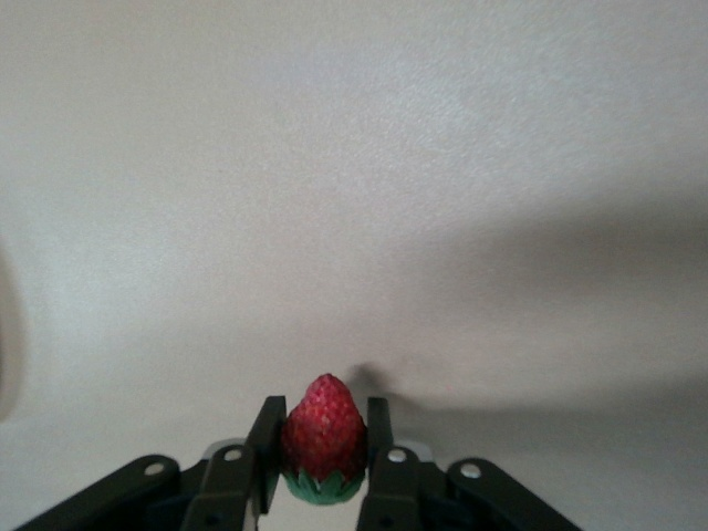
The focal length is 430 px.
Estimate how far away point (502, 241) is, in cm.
13.6
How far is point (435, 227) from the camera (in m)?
0.14
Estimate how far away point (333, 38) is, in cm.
14.7
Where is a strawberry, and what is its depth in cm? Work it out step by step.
Pixel: (323, 436)
Opposite edges: (324, 375), (324, 503)
Apparent size = 503 - 375 = 128 px
Physical size ≈ 3.8 cm
Distance = focal length × physical size / apparent size = 430 × 3.8 / 128 = 12.8 cm
